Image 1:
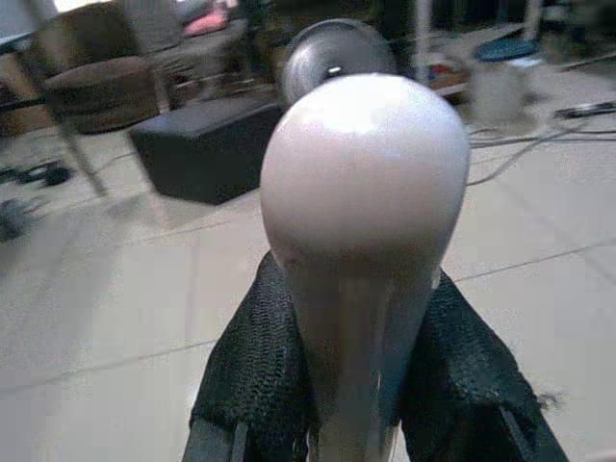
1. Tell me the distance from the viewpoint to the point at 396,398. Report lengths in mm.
67
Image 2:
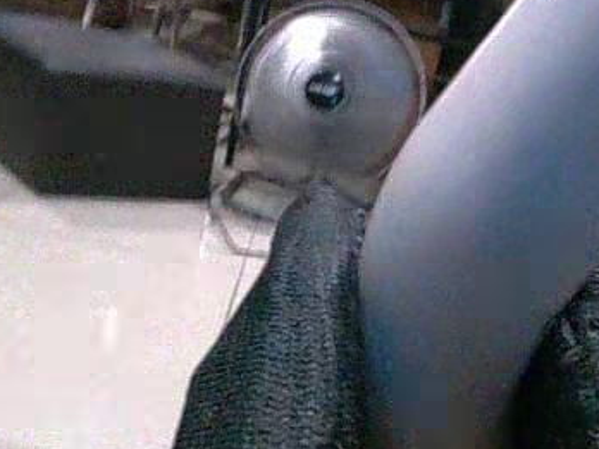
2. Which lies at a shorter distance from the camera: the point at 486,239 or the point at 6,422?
point at 486,239
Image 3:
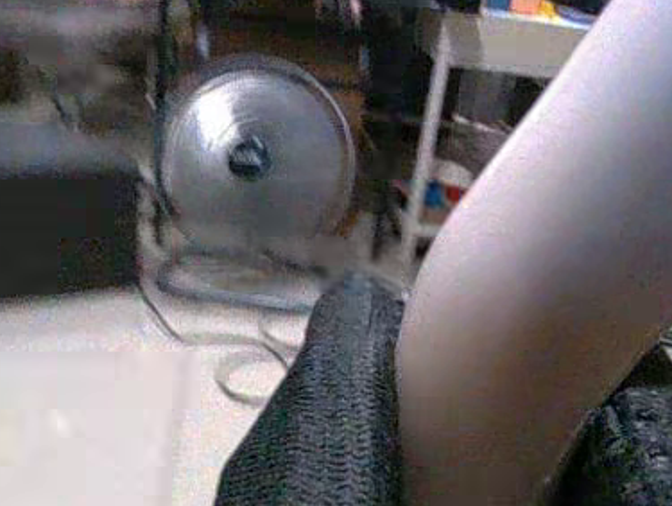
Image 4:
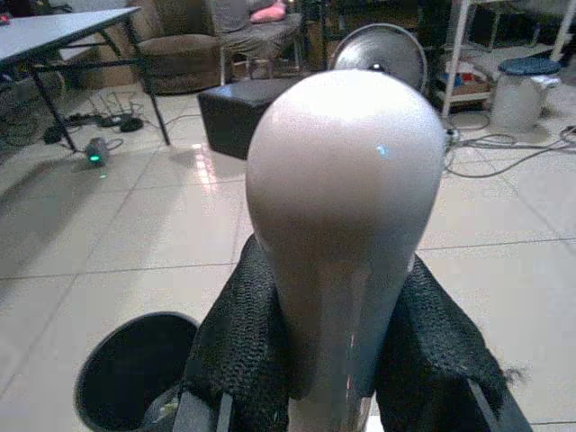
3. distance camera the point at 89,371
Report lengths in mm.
605
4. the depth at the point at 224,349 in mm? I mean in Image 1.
61
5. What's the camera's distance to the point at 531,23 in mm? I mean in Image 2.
60
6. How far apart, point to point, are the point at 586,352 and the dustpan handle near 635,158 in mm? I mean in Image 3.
17
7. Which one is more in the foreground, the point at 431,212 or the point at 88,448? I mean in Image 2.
point at 431,212
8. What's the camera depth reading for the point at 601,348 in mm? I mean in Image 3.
61
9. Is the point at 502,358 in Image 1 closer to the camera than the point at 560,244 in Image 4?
yes
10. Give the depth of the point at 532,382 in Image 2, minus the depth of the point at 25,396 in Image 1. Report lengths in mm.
-804
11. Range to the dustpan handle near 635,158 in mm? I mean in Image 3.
57
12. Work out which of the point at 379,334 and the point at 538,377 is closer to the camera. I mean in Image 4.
point at 379,334
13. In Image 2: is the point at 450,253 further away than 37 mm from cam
yes
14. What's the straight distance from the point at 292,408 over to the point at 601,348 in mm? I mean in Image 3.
28
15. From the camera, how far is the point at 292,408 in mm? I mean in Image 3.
65
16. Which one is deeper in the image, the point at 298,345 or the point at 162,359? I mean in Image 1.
point at 162,359
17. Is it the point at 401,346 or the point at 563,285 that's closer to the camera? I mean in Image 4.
point at 401,346
